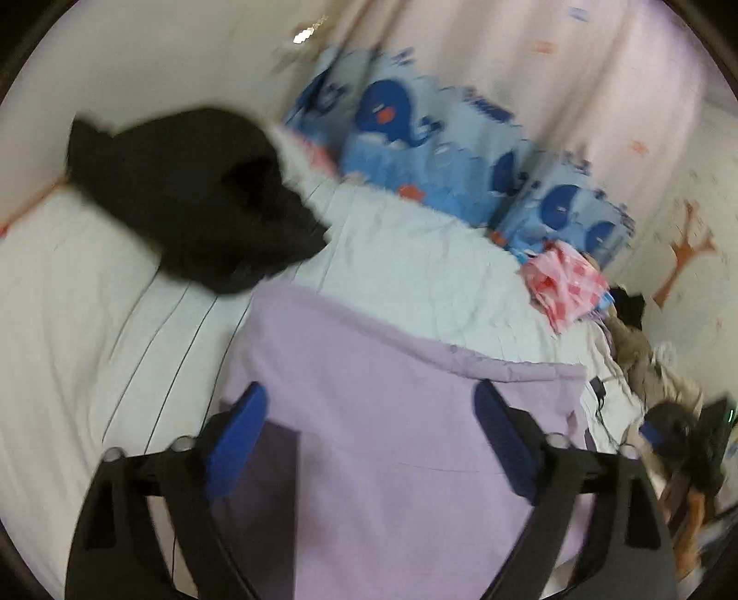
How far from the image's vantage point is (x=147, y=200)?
0.30m

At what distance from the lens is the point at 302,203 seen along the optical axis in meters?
0.56

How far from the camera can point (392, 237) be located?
2.465 feet

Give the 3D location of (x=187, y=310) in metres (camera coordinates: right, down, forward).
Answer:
(-0.279, 0.002, 0.365)

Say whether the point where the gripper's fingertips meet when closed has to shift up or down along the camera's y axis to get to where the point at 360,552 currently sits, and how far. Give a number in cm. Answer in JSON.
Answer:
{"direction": "down", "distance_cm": 19.7}

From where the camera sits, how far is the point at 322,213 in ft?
2.32

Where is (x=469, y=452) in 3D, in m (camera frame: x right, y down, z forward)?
(0.127, 0.183, 0.314)

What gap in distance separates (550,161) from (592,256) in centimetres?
64.5

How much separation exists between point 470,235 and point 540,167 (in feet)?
1.44

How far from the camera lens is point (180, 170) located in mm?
334

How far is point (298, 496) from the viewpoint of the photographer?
0.22m

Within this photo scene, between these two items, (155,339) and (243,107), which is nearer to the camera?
(155,339)

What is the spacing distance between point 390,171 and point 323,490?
0.95m

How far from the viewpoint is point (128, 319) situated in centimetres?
28.6

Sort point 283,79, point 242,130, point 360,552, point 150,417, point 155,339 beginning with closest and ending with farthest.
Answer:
point 360,552 < point 150,417 < point 155,339 < point 242,130 < point 283,79

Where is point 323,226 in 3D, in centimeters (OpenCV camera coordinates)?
(-10.7, -19.0, 62.4)

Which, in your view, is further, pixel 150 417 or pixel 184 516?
pixel 150 417

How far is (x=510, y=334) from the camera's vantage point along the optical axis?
64.6cm

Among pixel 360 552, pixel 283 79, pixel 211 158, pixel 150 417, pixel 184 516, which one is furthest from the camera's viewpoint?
pixel 283 79

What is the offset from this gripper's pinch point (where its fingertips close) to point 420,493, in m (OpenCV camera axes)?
(0.055, 0.169, 0.131)

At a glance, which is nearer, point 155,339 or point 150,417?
point 150,417

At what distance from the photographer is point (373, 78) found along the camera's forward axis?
68.2 cm

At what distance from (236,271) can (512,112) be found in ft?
3.47

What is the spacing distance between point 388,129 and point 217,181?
0.67m

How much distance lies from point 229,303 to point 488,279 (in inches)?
27.45

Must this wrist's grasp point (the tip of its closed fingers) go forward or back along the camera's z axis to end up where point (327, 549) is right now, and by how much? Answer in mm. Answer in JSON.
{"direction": "forward", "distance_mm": 59}

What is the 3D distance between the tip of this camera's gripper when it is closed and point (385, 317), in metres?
0.41
